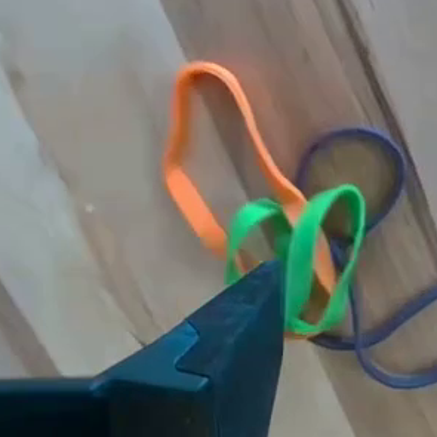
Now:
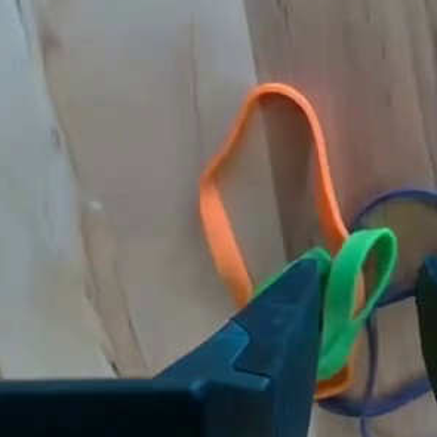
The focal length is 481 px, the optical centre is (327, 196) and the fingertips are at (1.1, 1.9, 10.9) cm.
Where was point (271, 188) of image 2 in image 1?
[223, 154]
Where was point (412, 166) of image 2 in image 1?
[342, 108]
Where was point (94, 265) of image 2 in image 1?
[100, 258]
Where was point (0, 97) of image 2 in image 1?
out of view
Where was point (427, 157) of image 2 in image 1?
[354, 98]
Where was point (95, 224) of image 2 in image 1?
[93, 222]
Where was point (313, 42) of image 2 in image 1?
[224, 17]
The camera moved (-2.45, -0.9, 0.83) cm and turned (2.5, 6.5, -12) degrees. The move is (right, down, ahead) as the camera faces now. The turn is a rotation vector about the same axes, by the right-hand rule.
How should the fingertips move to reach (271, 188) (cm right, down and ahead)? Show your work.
Match in image 1: (223, 154)
Lens distortion: small
With the camera's turn undone = (223, 154) rotated by (-2.5, -6.5, 12) degrees = (174, 147)
Disparity in x = 174 - 271 = -97 px
Pixels from centre = 174 - 327 = -153 px
Depth = (focal length * move right - pixels from centre * move ahead) / disparity = (481 * (-2.45) - (-153) * 0.83) / (-97) = (-1178.45 - (-126.99)) / (-97) = -1051.46 / (-97) = 10.8 cm
Right of the camera = (x - centre x) * depth / focal length = (271 - 327) * 10.8 / 481 = -1.3 cm
Down from the camera = (y - centre y) * depth / focal length = (188 - 196) * 10.8 / 481 = -0.2 cm
From the fingertips = (right, down, depth) - fingertips = (-1.3, -0.2, 10.8) - (1.1, 1.9, 10.9) = (-2.4, -2.1, -0.1) cm
If I closed now, would that point be between the fingertips? no
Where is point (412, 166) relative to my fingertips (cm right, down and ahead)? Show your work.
Match in image 1: (342, 108)
Lens distortion: small
With the camera's turn undone = (342, 108) rotated by (-2.5, -6.5, 12) degrees = (304, 129)
Disparity in x = 304 - 412 = -108 px
Pixels from centre = 304 - 327 = -23 px
Depth = (focal length * move right - pixels from centre * move ahead) / disparity = (481 * (-2.45) - (-23) * 0.83) / (-108) = (-1178.45 - (-19.09)) / (-108) = -1159.36 / (-108) = 10.7 cm
Right of the camera = (x - centre x) * depth / focal length = (412 - 327) * 10.7 / 481 = 1.9 cm
Down from the camera = (y - centre y) * depth / focal length = (166 - 196) * 10.7 / 481 = -0.7 cm
From the fingertips = (right, down, depth) - fingertips = (1.9, -0.7, 10.7) - (1.1, 1.9, 10.9) = (0.8, -2.6, -0.2) cm
If I closed now, would that point be between the fingertips? no
